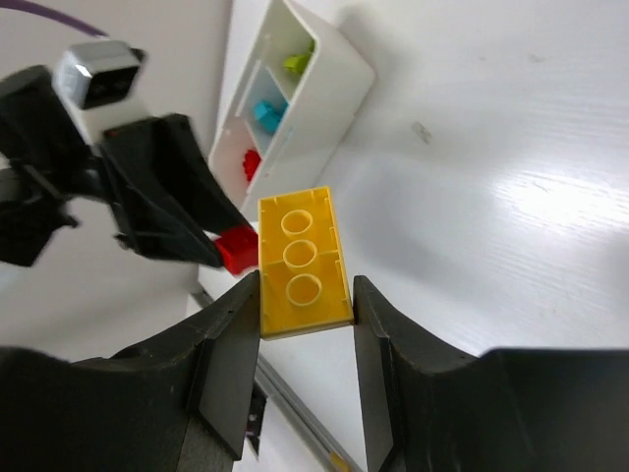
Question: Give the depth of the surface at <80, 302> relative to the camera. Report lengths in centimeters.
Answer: 77 cm

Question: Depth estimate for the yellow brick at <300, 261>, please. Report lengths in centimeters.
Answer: 14 cm

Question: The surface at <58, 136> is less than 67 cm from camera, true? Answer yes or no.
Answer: Yes

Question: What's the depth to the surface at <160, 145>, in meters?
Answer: 0.31 m

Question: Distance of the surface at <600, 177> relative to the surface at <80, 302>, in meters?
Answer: 0.87 m

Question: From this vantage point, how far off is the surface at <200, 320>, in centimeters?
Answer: 10 cm

